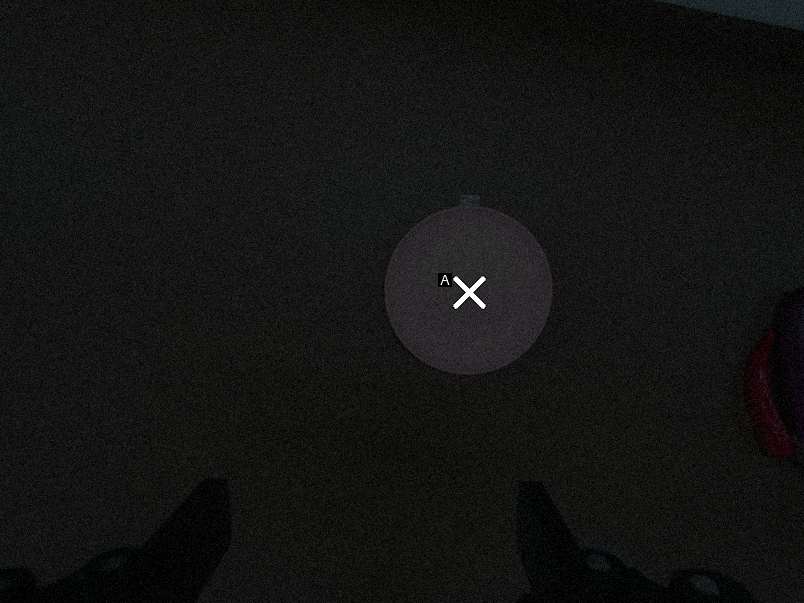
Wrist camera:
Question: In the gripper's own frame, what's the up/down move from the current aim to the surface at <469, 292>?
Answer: 1.7 in up.

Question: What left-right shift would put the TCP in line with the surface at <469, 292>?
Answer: 3.4 in to the right.

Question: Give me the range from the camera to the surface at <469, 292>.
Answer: 23.3 in.

